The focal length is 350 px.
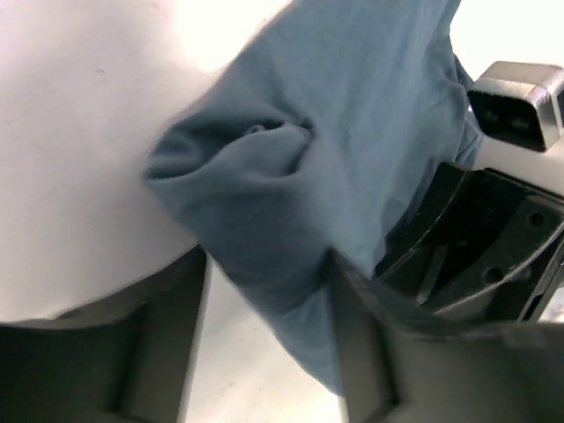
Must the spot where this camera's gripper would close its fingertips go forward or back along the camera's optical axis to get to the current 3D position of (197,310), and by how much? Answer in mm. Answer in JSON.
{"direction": "back", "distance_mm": 19}

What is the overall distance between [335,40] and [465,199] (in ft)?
0.406

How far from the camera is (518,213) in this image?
17.0 centimetres

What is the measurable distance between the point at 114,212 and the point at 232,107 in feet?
0.202

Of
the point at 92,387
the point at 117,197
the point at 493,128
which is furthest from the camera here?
the point at 493,128

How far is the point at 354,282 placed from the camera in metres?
0.101

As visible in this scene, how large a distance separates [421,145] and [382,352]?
17.8cm

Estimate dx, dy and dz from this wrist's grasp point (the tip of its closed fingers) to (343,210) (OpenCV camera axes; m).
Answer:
(0.033, -0.019, 0.002)

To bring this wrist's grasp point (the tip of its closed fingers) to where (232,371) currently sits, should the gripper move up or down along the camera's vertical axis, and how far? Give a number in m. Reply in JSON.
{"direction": "down", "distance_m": 0.074}

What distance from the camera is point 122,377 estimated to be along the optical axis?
70 millimetres

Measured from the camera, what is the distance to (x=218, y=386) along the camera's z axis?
196mm

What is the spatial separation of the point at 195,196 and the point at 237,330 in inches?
4.07

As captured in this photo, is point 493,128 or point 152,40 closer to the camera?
point 152,40

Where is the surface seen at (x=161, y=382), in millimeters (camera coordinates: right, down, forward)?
(-32, 46, 93)

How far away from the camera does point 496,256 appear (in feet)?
0.565

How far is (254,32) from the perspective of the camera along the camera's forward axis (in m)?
0.150

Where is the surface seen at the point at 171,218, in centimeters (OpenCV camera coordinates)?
(-4.8, 0.2, 15.0)

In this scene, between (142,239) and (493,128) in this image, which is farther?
(493,128)

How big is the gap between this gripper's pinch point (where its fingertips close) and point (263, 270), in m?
0.016

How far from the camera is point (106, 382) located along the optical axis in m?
0.065

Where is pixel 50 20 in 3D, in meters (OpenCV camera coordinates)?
(-0.072, -0.060, 0.106)

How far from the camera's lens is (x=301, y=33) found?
14.4 centimetres

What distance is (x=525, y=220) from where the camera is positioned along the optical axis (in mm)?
167

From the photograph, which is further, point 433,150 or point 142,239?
point 433,150

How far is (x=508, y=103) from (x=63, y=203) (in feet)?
0.677

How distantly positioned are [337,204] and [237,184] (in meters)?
0.048

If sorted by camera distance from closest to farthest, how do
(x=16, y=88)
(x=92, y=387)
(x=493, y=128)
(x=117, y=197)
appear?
(x=92, y=387)
(x=16, y=88)
(x=117, y=197)
(x=493, y=128)
